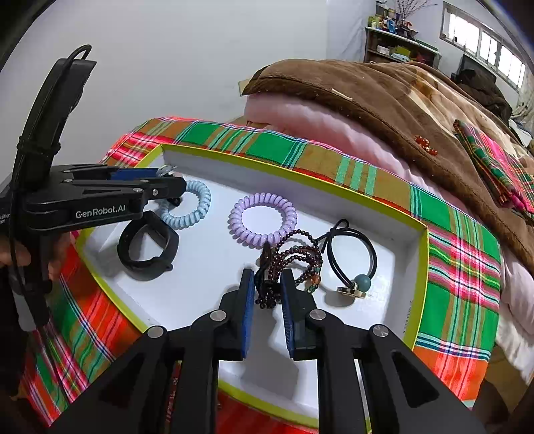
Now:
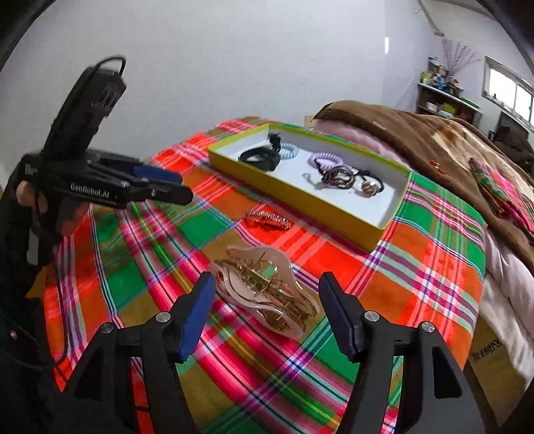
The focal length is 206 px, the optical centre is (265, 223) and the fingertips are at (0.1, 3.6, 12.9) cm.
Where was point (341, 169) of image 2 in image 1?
[295, 250]
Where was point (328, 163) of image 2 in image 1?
[267, 224]
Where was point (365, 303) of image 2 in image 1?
out of view
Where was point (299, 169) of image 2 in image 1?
[214, 258]
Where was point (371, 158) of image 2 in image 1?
[343, 198]
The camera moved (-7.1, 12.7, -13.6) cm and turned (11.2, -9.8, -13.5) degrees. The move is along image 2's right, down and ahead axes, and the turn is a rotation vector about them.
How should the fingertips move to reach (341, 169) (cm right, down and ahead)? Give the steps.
Same point in image 1: (295, 250)
Lens distortion: small
Corrected for the turn = (295, 250) rotated by (-11.2, 9.8, 13.5) degrees = (322, 306)
Shift in y = 306 - 169 = 137 px
Pixels from centre = 306 - 223 = 83 px
Depth = (focal length × move down - pixels from centre × move ahead) / shift = (206 × 12.7 - 83 × (-13.6)) / 137 = (2616.2 - (-1128.8)) / 137 = 3745 / 137 = 27.3 cm
Right of the camera ≈ 10.9 cm
Down from the camera ≈ -7.8 cm
Offset = (right, down, depth) - fingertips = (10.9, -7.8, 27.3) - (0.1, 3.6, 12.9) = (10.8, -11.4, 14.4) cm
Is that point where the fingertips would close? no
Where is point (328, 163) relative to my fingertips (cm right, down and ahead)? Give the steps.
Same point in image 1: (267, 224)
Lens distortion: small
Corrected for the turn = (267, 224) rotated by (-11.2, 9.8, 13.5) degrees = (298, 270)
Shift in y = 270 - 163 = 107 px
Pixels from centre = 270 - 223 = 47 px
Depth = (focal length × move down - pixels from centre × move ahead) / shift = (206 × 12.7 - 47 × (-13.6)) / 107 = (2616.2 - (-639.2)) / 107 = 3255.4 / 107 = 30.4 cm
Right of the camera ≈ 9.9 cm
Down from the camera ≈ -9.5 cm
Offset = (right, down, depth) - fingertips = (9.9, -9.5, 30.4) - (0.1, 3.6, 12.9) = (9.8, -13.1, 17.5) cm
Is that point where the fingertips would close? no
